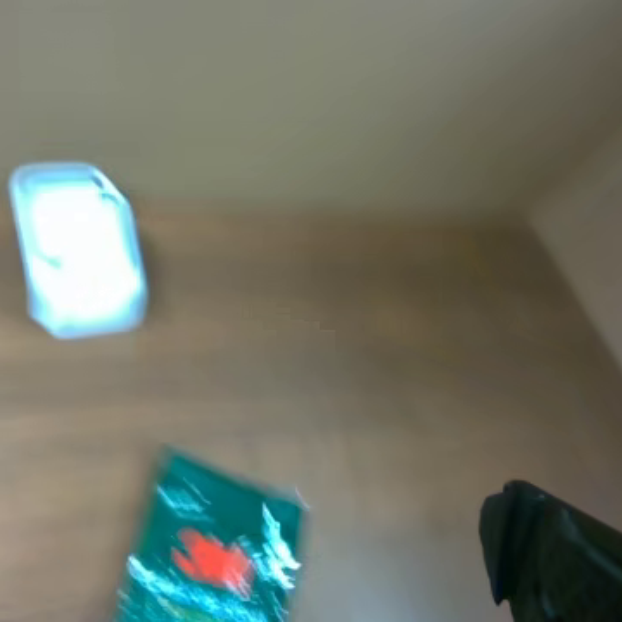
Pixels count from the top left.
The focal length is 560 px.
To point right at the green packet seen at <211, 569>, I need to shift 24 mm to the left and 305 mm down.
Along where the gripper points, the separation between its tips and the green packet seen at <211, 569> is 237 mm.
